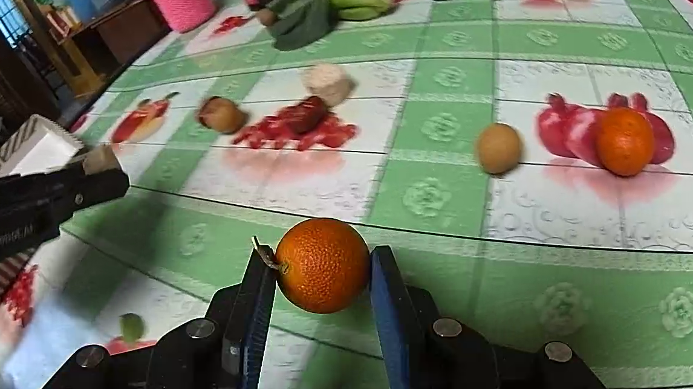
From the camera's view, which side of the tan round fruit at pixel <498, 144> faces away from the orange at pixel <323, 258>, right or left, so a sideways reach there won't hit the orange at pixel <323, 258>? right
If a tool must reach the orange at pixel <323, 258> from the side not facing the tan round fruit at pixel <498, 144>, is that left or right, from the camera's view? left
A shout from the camera bounces off each object. Which of the orange at pixel <323, 258> or the tan round fruit at pixel <498, 144> sends its echo back quicker? the orange
Suppose you skip the tan round fruit at pixel <498, 144> except when it is nearer the camera than the orange at pixel <323, 258>. Do you skip the tan round fruit at pixel <498, 144>? yes
